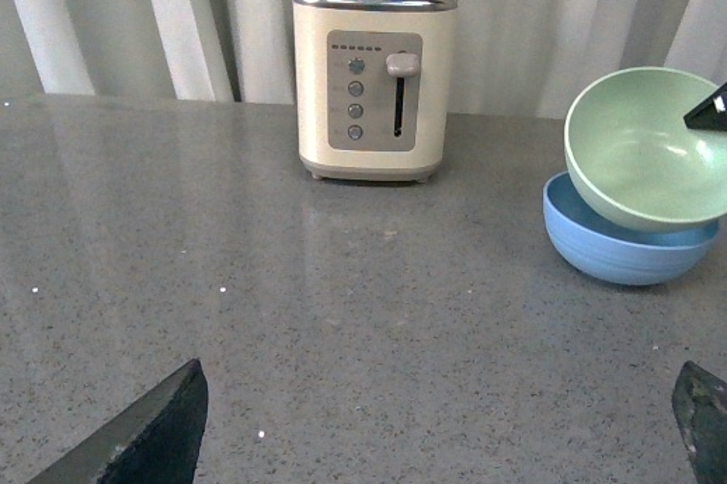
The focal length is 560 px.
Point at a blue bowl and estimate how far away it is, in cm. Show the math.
Position in the image: (615, 254)
Endpoints: (545, 214), (696, 262)
Apparent size = sqrt((696 - 545)^2 + (262 - 214)^2) = 158 px
True size: about 11.4 cm
Depth = focal length * true size / apparent size = 560 * 11.4 / 158 = 40.4 cm
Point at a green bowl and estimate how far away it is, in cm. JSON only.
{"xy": [653, 174], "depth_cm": 47.0}
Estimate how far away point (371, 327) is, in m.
0.398
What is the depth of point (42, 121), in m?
0.739
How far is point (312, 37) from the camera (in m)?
0.500
